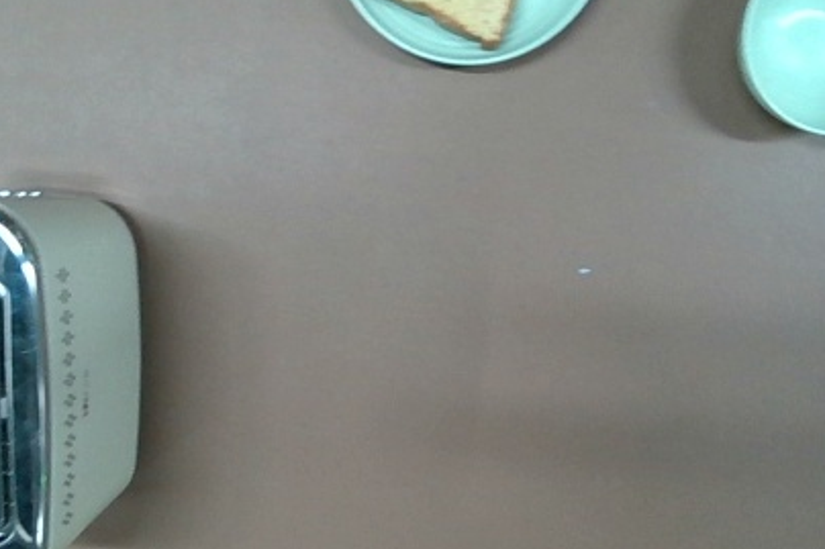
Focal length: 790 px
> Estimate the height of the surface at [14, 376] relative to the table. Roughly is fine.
Around 0.17 meters
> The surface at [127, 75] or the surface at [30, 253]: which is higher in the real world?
The surface at [30, 253]
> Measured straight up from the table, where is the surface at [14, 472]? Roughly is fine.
Around 0.17 meters
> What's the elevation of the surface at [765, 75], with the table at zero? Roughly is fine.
Around 0.02 meters
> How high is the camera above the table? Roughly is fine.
Around 0.62 meters
